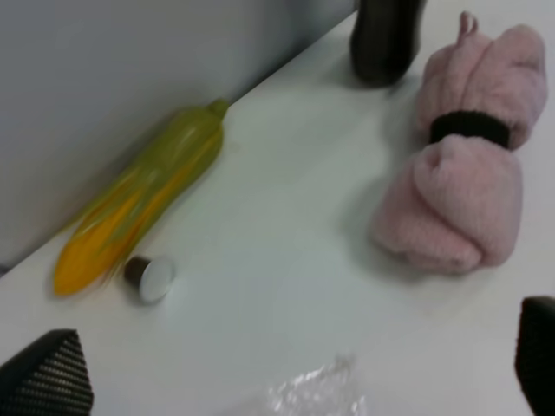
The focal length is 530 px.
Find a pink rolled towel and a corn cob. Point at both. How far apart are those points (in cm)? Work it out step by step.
Pink rolled towel: pixel (464, 199), depth ~ 36.2 cm
Corn cob: pixel (143, 217), depth ~ 42.6 cm
Gap in the image plane ~ 23.5 cm
Depth gap = 42.6 - 36.2 = 6.4 cm
Total distance = sqrt(gap in the image plane**2 + depth gap**2) = sqrt(23.5**2 + 6.4**2) = 24.4 cm
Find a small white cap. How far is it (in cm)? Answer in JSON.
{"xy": [149, 277], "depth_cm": 41.2}
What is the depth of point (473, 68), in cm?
43.7
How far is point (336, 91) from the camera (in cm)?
49.8
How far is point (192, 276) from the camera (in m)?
0.42
